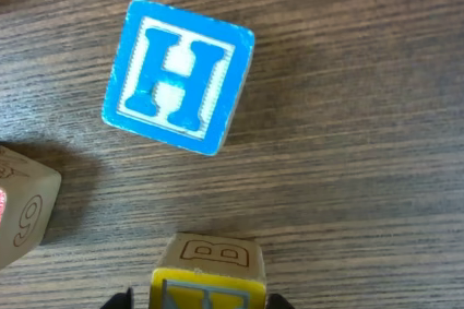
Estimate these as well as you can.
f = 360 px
Query: In a coordinate system for this image where y increases upward, would the blue cube at [183, 57] get a lower y value than the yellow-faced cube at [207, 281]?
Result: No.
Query: Rejecting the object shown lower in the frame, which of the yellow-faced cube at [207, 281] or the blue cube at [183, 57] would be chosen?
Result: The blue cube.
